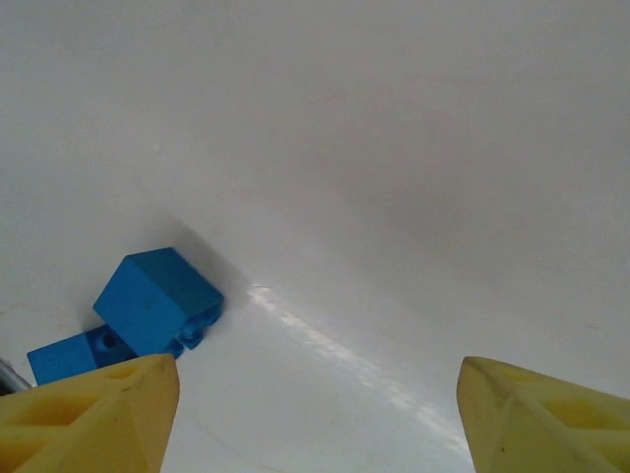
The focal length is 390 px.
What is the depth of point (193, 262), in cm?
19.0
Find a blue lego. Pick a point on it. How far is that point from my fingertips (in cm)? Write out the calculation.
Where the fingertips would meet: pixel (318, 375), depth ~ 9.4 cm
Blue lego: pixel (156, 301), depth ~ 16.1 cm
Ahead = object depth - fingertip depth = 16.1 - 9.4 = 6.7 cm
Right of the fingertips ~ -6.7 cm
Down from the fingertips ~ -0.7 cm
Straight-line distance = sqrt(ahead**2 + right**2 + down**2) = sqrt(6.7**2 + (-6.7)**2 + (-0.7)**2) = 9.5 cm
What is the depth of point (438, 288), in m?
0.16
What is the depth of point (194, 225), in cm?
18.8
